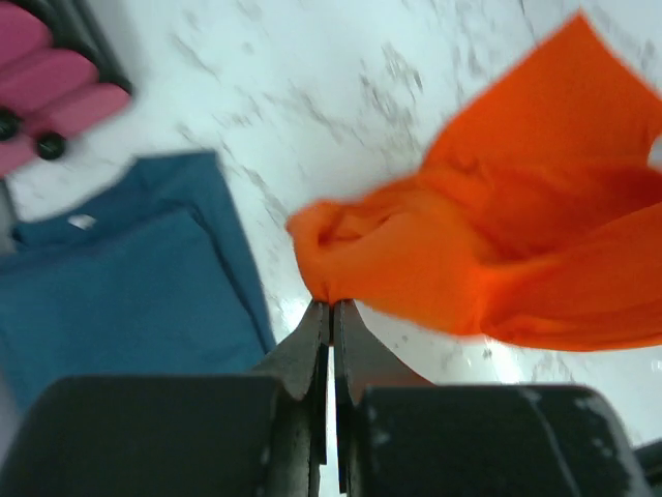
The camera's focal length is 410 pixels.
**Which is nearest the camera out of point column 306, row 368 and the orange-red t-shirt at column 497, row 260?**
Point column 306, row 368 is nearer.

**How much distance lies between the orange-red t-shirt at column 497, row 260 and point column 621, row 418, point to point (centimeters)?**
That's roughly 22.0 cm.

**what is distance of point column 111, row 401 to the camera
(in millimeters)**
It's 33 mm away.

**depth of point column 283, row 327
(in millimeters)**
The camera is 420 mm from point column 283, row 327.

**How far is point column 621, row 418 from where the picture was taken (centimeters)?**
Point column 621, row 418 sits about 41.2 cm away.

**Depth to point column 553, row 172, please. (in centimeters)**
Somewhere near 39.9 cm.

